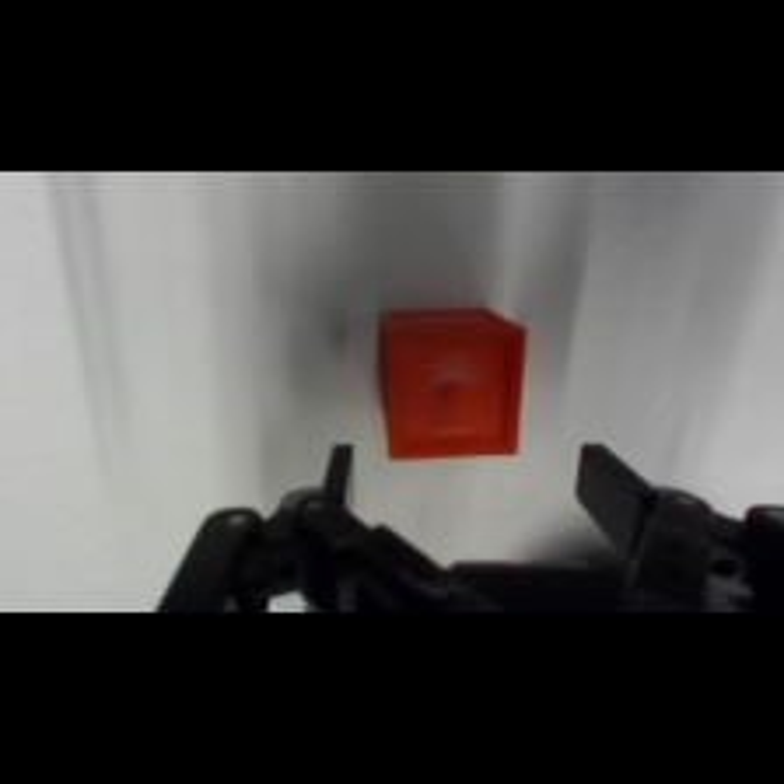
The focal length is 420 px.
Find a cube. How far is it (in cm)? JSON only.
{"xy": [453, 383], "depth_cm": 16.9}
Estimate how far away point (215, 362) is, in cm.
21.0
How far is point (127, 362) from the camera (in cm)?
20.8
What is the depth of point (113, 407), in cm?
21.4
